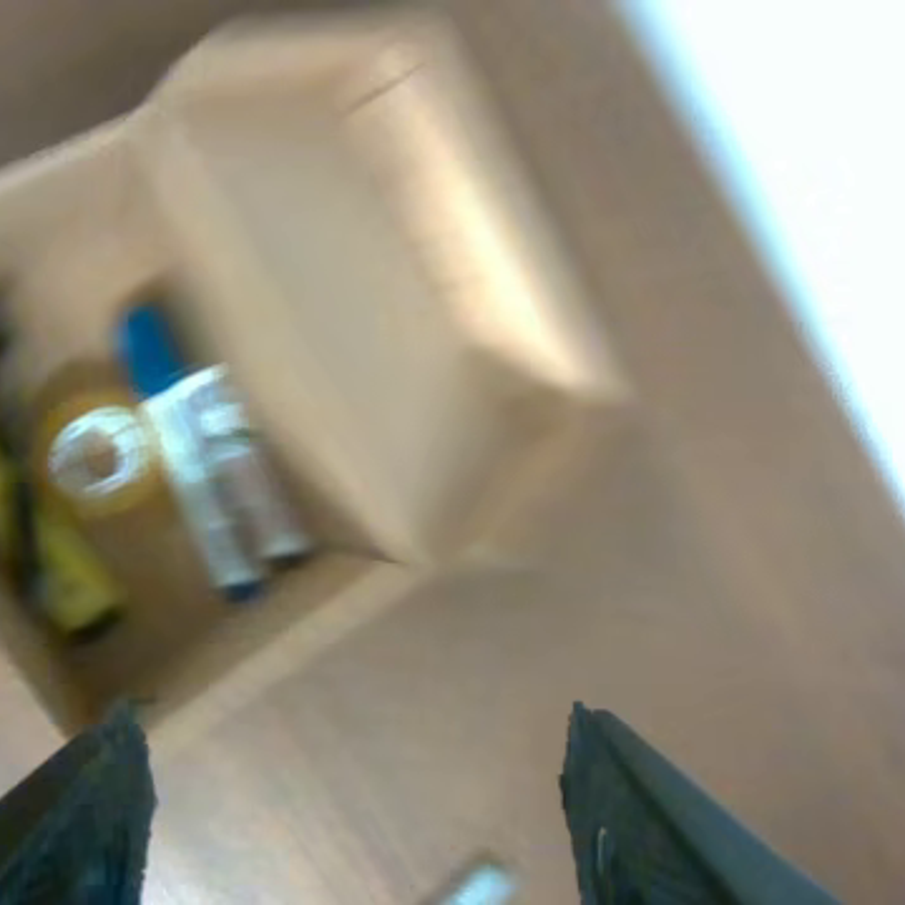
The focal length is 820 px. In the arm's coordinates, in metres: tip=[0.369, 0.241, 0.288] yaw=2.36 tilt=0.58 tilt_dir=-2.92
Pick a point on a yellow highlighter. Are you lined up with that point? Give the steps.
Yellow highlighter: at (81, 594)
Going straight down, the gripper lands at: (149, 553)
Error right in the picture ≈ -0.030 m
Error up in the picture ≈ -0.016 m
Picture right, in the arm's axes = (cos(yaw), sin(yaw)) = (cos(2.36), sin(2.36)) = (-0.710, 0.704)
Picture up, in the arm's axes = (-sin(yaw), cos(yaw)) = (-0.704, -0.710)
Move = error right × picture right + error up × picture up = -0.030 × (-0.710, 0.704) + (-0.016) × (-0.704, -0.710) = (0.033, -0.010) m
New position = tip + move = (0.369, 0.241) + (0.033, -0.010) = (0.402, 0.231) m
Distance to move = √(0.033² + (-0.010)²) = 0.034 m
Lined up (within 0.02 m)? 0.034 ≥ 0.02, so no
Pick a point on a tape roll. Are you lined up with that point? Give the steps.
Tape roll: at (94, 463)
Going straight down, the gripper lands at: (149, 553)
Error right in the picture ≈ -0.026 m
Error up in the picture ≈ 0.042 m
Picture right, in the arm's axes = (cos(yaw), sin(yaw)) = (cos(2.36), sin(2.36)) = (-0.710, 0.704)
Picture up, in the arm's axes = (-sin(yaw), cos(yaw)) = (-0.704, -0.710)
Move = error right × picture right + error up × picture up = -0.026 × (-0.710, 0.704) + 0.042 × (-0.704, -0.710) = (-0.011, -0.048) m
New position = tip + move = (0.369, 0.241) + (-0.011, -0.048) = (0.358, 0.193) m
Distance to move = √((-0.011)² + (-0.048)²) = 0.049 m
Lined up (within 0.02 m)? 0.049 ≥ 0.02, so no
